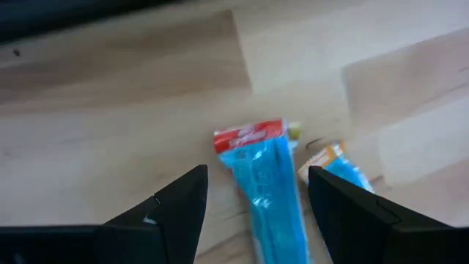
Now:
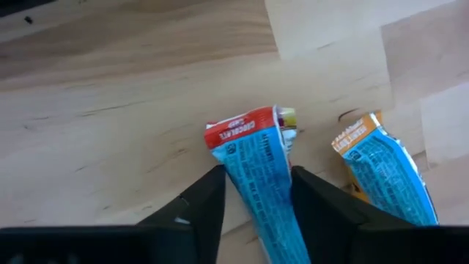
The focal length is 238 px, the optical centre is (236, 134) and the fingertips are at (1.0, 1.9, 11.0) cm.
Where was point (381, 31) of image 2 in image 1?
[343, 71]
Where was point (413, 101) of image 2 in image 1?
[371, 132]
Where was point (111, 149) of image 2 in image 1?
[97, 172]
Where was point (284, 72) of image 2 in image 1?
[256, 104]
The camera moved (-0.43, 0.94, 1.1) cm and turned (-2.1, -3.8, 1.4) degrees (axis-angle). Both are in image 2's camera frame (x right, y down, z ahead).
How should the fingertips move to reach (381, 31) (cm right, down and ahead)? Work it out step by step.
Match in image 1: (343, 71)
Lens distortion: small
With the camera's turn undone = (343, 71) rotated by (2.1, 3.8, -1.4) degrees = (362, 56)
Disparity in y = 56 - 31 = 25 px
Pixels from centre = 56 - 134 = -78 px
Depth = (focal length * move down - pixels from centre * move ahead) / disparity = (238 * 0.94 - (-78) * 1.1) / 25 = (223.72 - (-85.8)) / 25 = 309.52 / 25 = 12.4 cm
Right of the camera = (x - centre x) * depth / focal length = (381 - 236) * 12.4 / 238 = 7.6 cm
Down from the camera = (y - centre y) * depth / focal length = (31 - 134) * 12.4 / 238 = -5.4 cm
Offset = (right, down, depth) - fingertips = (7.6, -5.4, 12.4) - (1.0, 1.9, 11.0) = (6.6, -7.3, 1.4) cm
Would closing now pinch that exact spot? no
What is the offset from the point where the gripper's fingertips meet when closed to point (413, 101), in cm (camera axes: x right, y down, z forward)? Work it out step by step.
Match in image 1: (371, 132)
Lens distortion: small
With the camera's turn undone = (371, 132) rotated by (2.1, 3.8, -1.4) degrees = (393, 119)
Disparity in x = 393 - 413 = -20 px
Pixels from centre = 393 - 236 = 157 px
Depth = (focal length * move right - pixels from centre * move ahead) / disparity = (238 * (-0.43) - 157 * 1.1) / (-20) = (-102.34 - 172.7) / (-20) = -275.04 / (-20) = 13.8 cm
Right of the camera = (x - centre x) * depth / focal length = (413 - 236) * 13.8 / 238 = 10.3 cm
Down from the camera = (y - centre y) * depth / focal length = (101 - 134) * 13.8 / 238 = -1.9 cm
Offset = (right, down, depth) - fingertips = (10.3, -1.9, 13.8) - (1.0, 1.9, 11.0) = (9.3, -3.8, 2.8) cm
Would closing now pinch that exact spot? no
